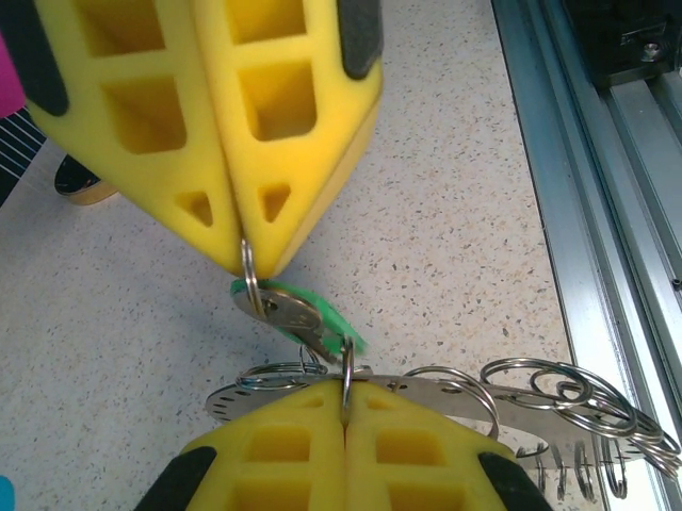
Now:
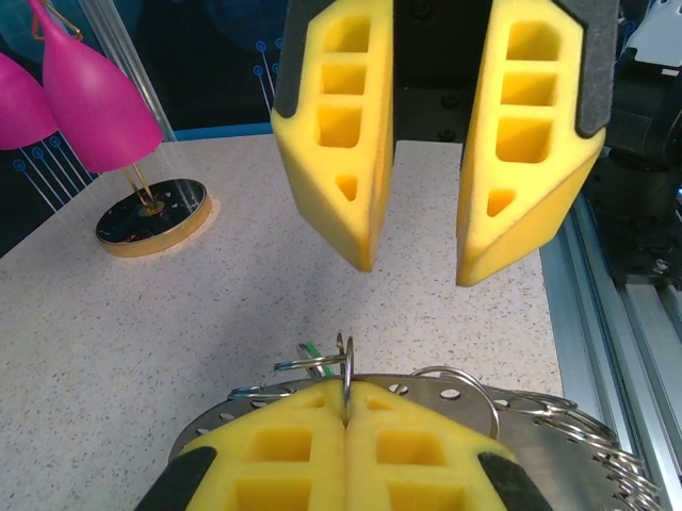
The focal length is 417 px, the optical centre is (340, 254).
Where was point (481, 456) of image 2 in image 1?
on the gripper
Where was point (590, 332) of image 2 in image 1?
[572, 153]
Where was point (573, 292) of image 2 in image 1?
[551, 113]
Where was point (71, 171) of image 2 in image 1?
[20, 132]
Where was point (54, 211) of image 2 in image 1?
[19, 178]
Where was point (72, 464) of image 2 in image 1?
[79, 403]
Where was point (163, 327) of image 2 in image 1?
[135, 261]
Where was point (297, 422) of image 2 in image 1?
on the gripper
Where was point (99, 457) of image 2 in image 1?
[100, 392]
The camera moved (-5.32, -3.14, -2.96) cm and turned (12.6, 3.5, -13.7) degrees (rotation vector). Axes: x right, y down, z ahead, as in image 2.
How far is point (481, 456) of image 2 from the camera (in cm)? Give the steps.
Match in image 1: it moves with the camera, so can't triangulate
Depth ≈ 6.2 cm
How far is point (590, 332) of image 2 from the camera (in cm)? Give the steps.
Match in image 1: (572, 153)
Lens distortion: small
With the camera's turn undone = (572, 153) rotated by (-12.6, -3.5, 13.7) degrees = (543, 299)
Disparity in x = 543 - 590 = -47 px
Pixels from centre = 543 - 340 = 203 px
Depth = (focal length · move right - pixels from centre · move ahead) / disparity = (417 · (-5.32) - 203 · (-2.96)) / (-47) = (-2218.44 - (-600.88)) / (-47) = -1617.56 / (-47) = 34.4 cm
